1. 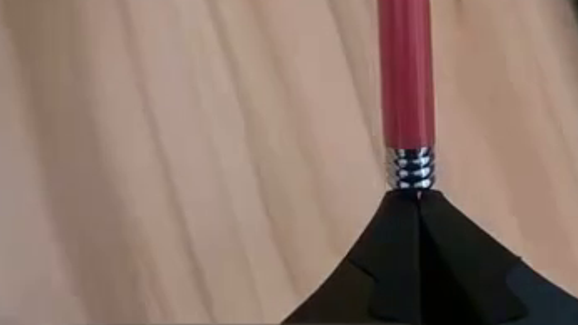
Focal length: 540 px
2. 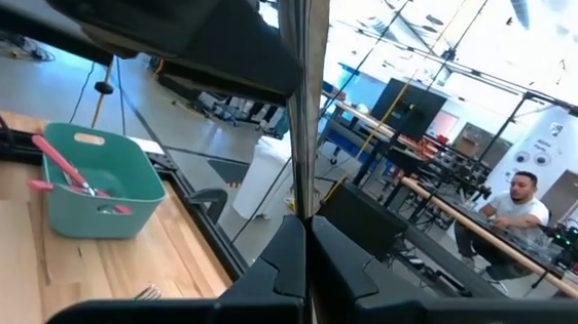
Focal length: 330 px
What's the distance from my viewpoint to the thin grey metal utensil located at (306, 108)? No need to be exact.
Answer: 11 cm
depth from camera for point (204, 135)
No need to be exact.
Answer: 377 cm
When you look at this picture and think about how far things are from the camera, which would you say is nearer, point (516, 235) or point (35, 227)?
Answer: point (35, 227)
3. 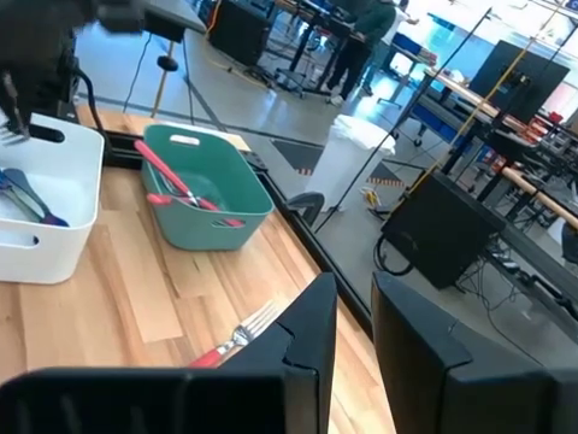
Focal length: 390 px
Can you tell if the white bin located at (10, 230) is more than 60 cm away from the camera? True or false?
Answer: false
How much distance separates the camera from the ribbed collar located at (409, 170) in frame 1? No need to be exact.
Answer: 10 cm
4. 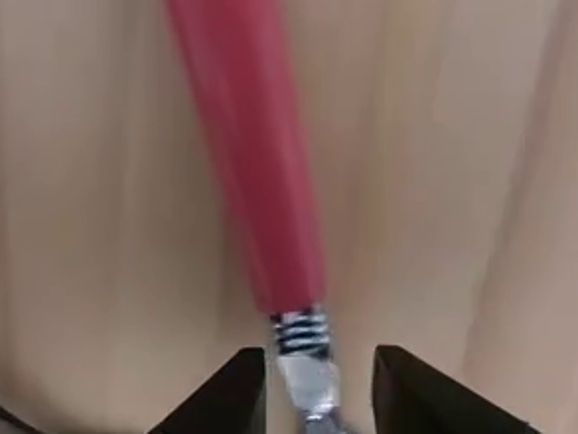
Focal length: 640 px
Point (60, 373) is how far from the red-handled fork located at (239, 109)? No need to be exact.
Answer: 6 cm
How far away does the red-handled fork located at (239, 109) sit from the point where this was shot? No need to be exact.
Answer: 10 cm
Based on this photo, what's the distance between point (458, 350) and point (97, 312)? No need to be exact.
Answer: 7 cm
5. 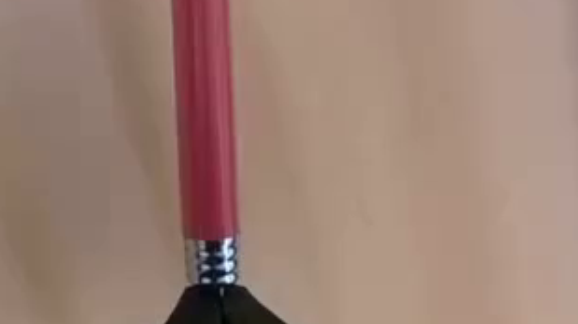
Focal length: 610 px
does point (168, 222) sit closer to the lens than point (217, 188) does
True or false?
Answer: false
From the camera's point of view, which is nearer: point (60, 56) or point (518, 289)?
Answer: point (60, 56)
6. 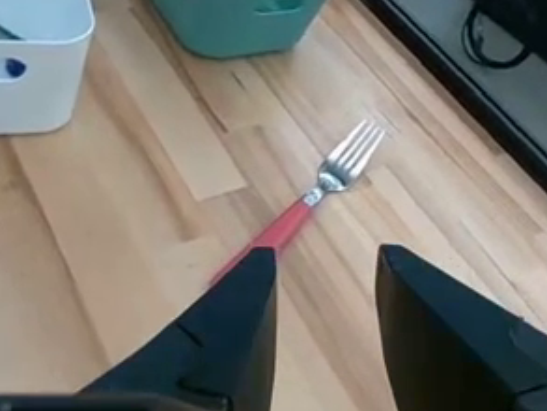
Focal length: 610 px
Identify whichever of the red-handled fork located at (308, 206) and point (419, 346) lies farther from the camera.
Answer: the red-handled fork located at (308, 206)
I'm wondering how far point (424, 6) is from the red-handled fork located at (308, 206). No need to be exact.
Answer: 229 cm
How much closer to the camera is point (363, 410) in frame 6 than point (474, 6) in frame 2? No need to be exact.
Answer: 365 cm
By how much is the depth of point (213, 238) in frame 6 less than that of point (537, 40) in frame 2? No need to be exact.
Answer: 355 cm
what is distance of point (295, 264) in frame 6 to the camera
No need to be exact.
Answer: 39 cm
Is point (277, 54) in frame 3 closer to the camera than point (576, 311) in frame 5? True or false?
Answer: false
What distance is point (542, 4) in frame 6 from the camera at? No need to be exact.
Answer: 233 cm
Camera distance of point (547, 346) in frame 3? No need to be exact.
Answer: 255 cm
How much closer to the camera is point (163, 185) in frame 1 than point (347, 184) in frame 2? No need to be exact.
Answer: 234 cm
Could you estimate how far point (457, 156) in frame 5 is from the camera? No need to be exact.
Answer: 16 cm
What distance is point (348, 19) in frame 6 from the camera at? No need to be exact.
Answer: 60 cm
